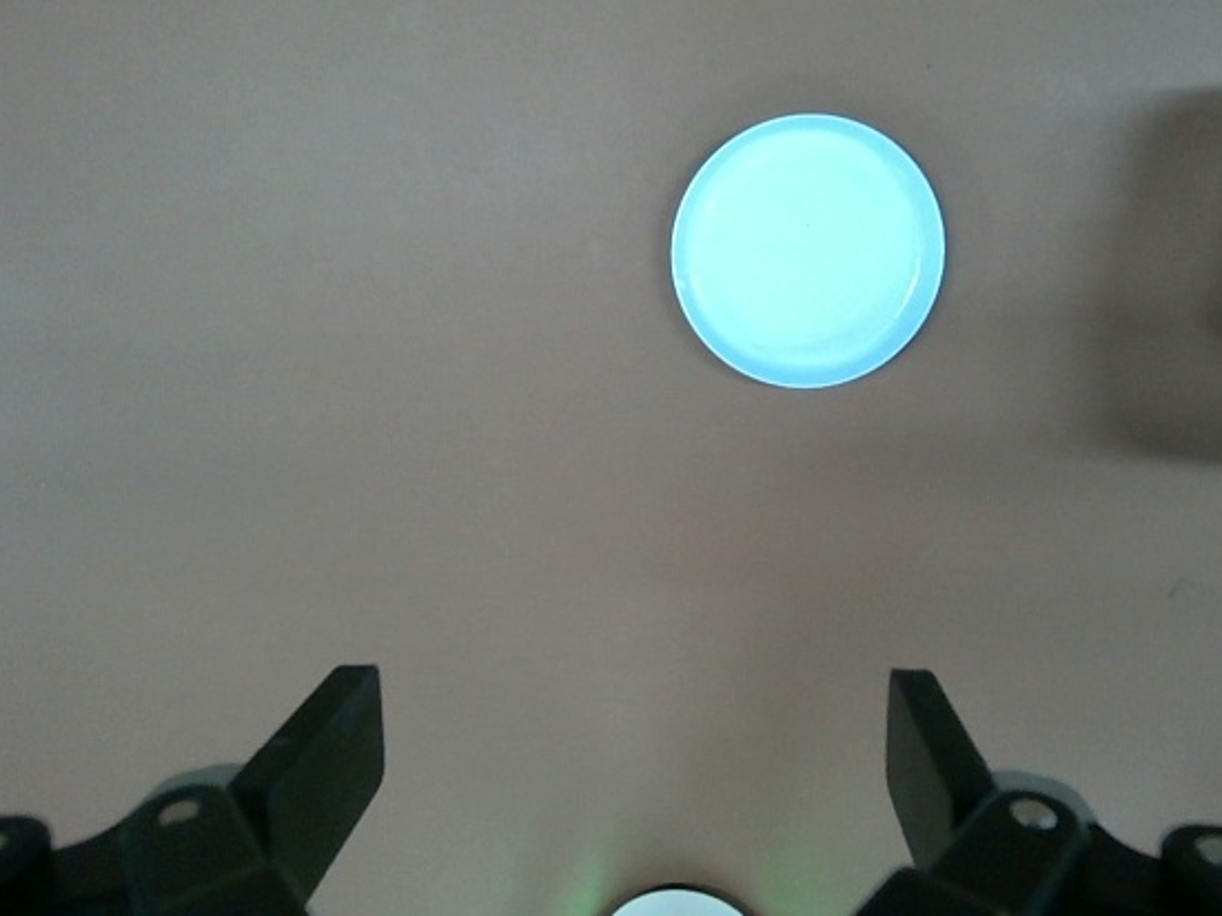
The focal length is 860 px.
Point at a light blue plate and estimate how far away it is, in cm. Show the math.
Pixel: (806, 240)
Opposite edges: (808, 116), (808, 387)
Size in the image = 387 − 116 = 271 px
Physical size ≈ 18.4 cm
Distance from the camera = focal length × physical size / size in the image = 860 × 18.4 / 271 = 58.4 cm
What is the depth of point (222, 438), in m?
0.66
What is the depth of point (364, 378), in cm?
64.7
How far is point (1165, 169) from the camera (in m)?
0.58
